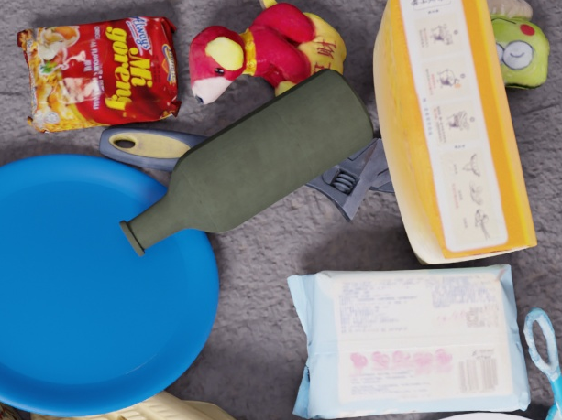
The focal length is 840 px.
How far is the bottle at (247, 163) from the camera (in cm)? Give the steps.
Endpoints: (128, 240), (360, 99)
Real span ≈ 21.3 cm
Span in the image = √((360 - 128)² + (240 - 99)²) = 271 px
Distance from the camera = focal length × real span / span in the image = 840 × 21.3 / 271 = 66.0 cm
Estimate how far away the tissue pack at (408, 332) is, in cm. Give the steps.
Endpoints: (298, 386), (528, 377)
Real span ≈ 17.8 cm
Span in the image = √((528 - 298)² + (386 - 377)²) = 230 px
Distance from the camera = focal length × real span / span in the image = 840 × 17.8 / 230 = 65.0 cm
